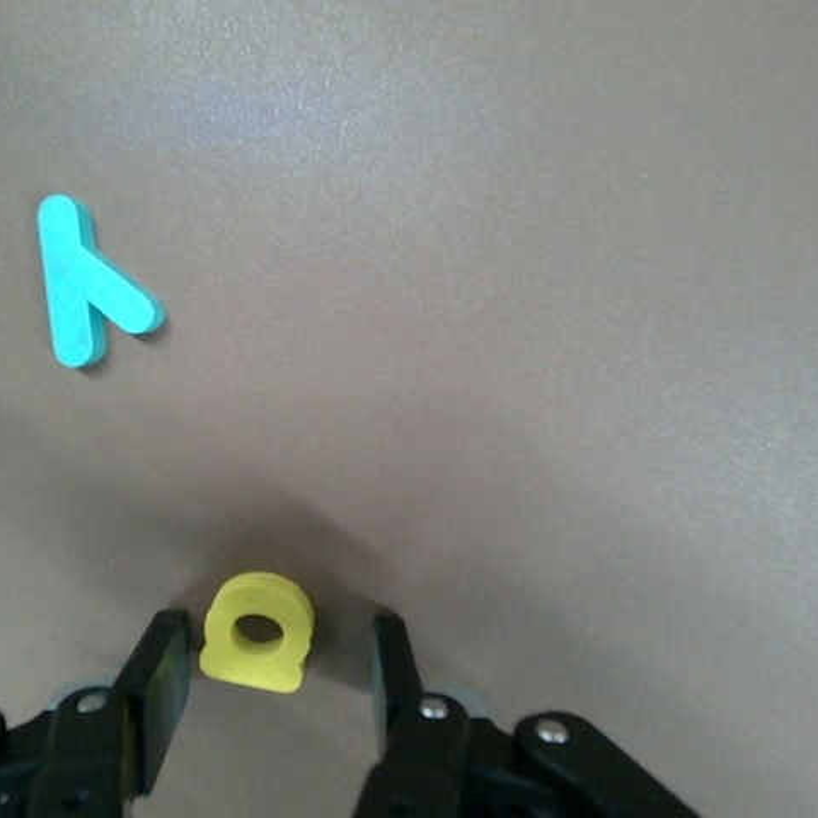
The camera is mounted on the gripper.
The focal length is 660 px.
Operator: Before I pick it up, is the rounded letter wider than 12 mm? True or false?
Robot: true
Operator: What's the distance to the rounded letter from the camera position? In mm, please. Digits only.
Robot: 155
